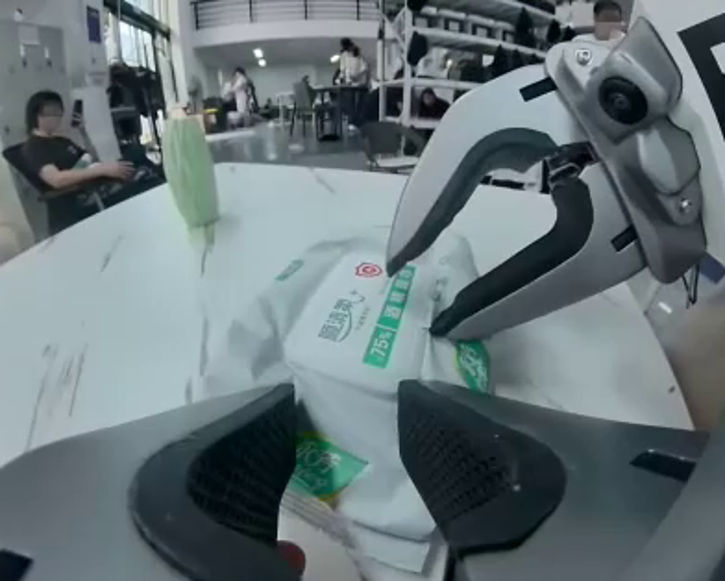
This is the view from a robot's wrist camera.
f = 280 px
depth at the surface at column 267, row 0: 334 centimetres.
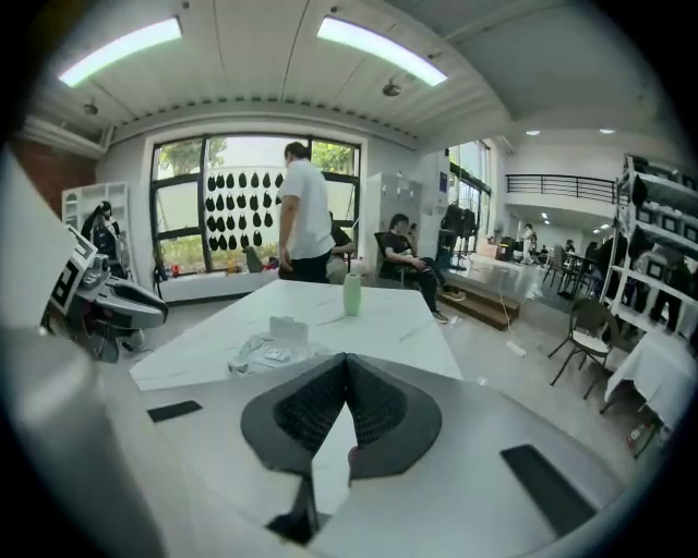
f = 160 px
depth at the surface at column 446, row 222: 356 centimetres.
